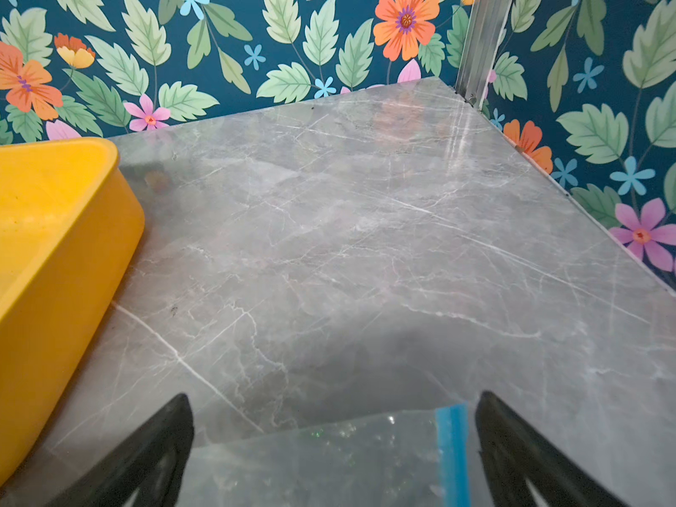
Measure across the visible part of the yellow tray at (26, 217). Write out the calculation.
Physical size ~ 21.0 cm
Edge pixels: (25, 144), (25, 455)
Apparent size = 455 - 144 = 311 px
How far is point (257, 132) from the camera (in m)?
0.362
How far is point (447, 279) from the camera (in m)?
0.201
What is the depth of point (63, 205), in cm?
25.6
